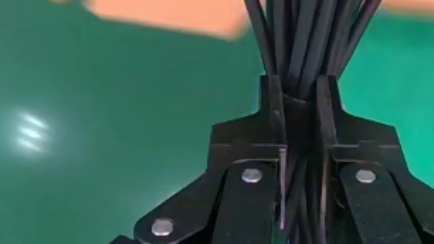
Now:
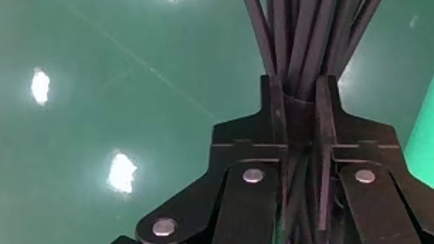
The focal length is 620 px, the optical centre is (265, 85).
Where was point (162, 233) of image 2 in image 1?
on the gripper
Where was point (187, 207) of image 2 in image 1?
on the gripper
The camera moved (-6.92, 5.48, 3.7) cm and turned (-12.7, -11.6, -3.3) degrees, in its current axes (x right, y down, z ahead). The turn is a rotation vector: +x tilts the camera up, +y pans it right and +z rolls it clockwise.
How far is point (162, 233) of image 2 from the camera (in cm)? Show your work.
Match in image 1: it moves with the camera, so can't triangulate
Estimated depth ≈ 10.6 cm
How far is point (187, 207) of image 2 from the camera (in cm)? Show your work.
Match in image 1: it moves with the camera, so can't triangulate
Estimated depth ≈ 11.4 cm
